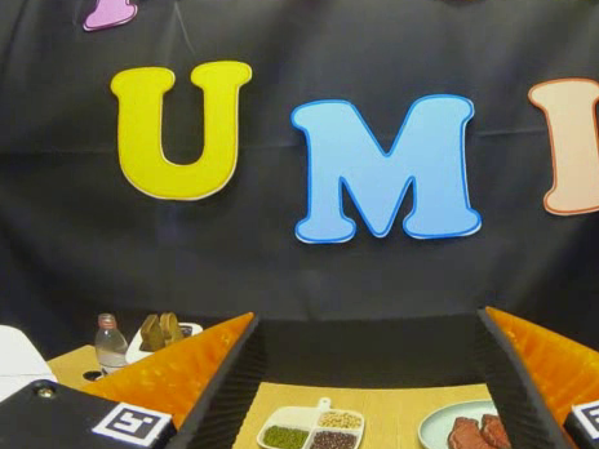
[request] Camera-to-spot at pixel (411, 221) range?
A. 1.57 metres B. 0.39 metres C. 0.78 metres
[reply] C. 0.78 metres
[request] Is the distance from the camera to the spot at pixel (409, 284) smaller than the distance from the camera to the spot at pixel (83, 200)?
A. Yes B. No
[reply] A. Yes
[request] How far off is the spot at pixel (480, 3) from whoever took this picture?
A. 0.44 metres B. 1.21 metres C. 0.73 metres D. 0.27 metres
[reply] C. 0.73 metres
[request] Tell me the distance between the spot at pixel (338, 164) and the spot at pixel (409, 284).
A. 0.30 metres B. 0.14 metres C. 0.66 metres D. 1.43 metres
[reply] A. 0.30 metres
